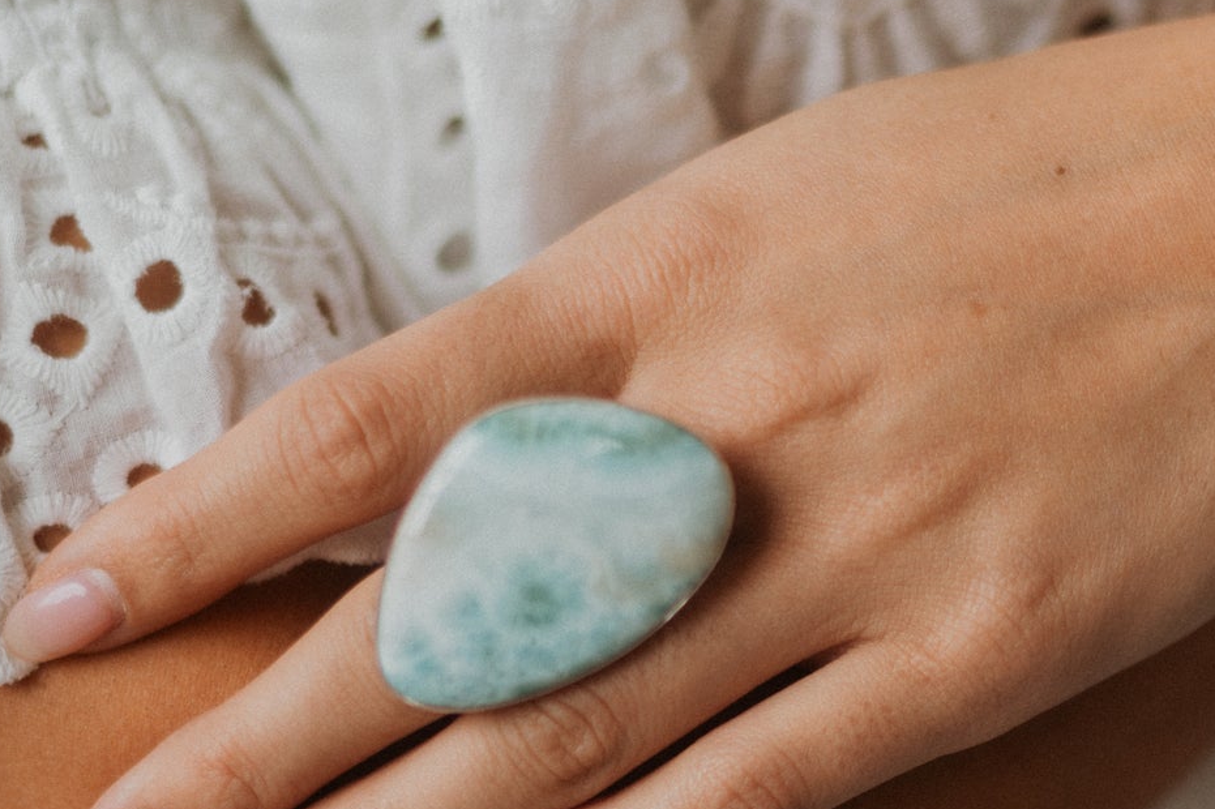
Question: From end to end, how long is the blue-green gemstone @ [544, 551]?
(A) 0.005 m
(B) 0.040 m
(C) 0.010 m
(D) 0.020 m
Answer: B

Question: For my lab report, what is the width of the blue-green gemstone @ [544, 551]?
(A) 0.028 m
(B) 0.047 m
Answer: A

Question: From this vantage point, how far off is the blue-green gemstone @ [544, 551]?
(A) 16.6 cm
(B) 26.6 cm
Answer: B

